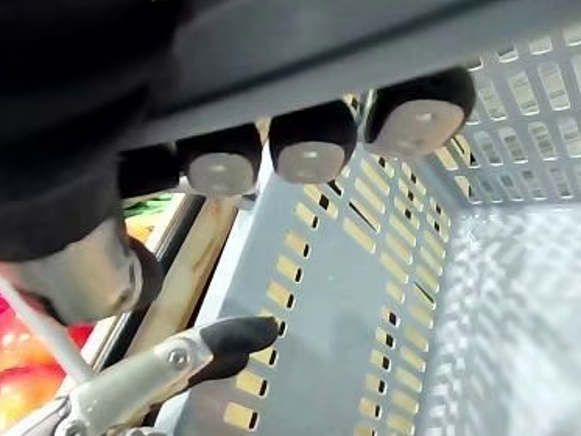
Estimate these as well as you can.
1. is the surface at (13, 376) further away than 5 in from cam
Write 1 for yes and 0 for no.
1
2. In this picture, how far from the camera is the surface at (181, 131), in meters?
0.072 m
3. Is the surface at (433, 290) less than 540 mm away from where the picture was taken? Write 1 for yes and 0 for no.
1
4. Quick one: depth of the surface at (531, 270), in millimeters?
322 mm
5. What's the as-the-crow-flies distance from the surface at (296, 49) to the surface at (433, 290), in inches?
12.0 in
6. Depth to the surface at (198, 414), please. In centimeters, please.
18.1 cm
